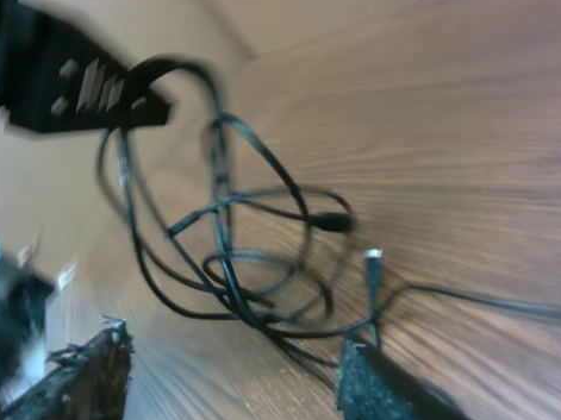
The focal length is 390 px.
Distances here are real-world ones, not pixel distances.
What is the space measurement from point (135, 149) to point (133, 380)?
2.115 ft

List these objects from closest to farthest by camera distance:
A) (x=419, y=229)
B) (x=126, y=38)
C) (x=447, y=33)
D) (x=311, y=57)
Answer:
1. (x=419, y=229)
2. (x=447, y=33)
3. (x=311, y=57)
4. (x=126, y=38)

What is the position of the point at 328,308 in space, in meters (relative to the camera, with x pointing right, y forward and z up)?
(0.039, 0.333, -0.083)

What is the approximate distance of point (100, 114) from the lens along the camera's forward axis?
21.1 cm

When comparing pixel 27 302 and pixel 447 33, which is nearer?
pixel 447 33

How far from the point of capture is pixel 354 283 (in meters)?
0.332

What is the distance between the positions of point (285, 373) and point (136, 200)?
69.0 centimetres

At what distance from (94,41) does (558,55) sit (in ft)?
1.196

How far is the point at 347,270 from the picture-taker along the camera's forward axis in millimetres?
346

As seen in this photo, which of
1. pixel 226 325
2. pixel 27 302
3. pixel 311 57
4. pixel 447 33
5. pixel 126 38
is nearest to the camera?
pixel 226 325

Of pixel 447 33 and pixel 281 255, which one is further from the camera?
pixel 447 33

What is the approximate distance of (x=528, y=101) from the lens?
1.102 feet

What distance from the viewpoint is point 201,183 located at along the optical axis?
2.260 feet

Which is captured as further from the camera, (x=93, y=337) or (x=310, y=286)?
(x=93, y=337)

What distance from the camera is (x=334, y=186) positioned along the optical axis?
431 mm

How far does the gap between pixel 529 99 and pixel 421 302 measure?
195 mm

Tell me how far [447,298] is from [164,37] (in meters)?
0.914

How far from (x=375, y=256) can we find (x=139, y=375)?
0.314 meters

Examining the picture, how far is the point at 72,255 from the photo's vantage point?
0.897 metres

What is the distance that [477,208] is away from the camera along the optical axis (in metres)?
0.304

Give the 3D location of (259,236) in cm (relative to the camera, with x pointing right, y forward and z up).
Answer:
(-2.7, 46.7, -3.2)

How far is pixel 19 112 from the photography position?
0.610 feet

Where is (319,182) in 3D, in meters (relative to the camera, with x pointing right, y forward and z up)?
(0.044, 0.455, 0.032)
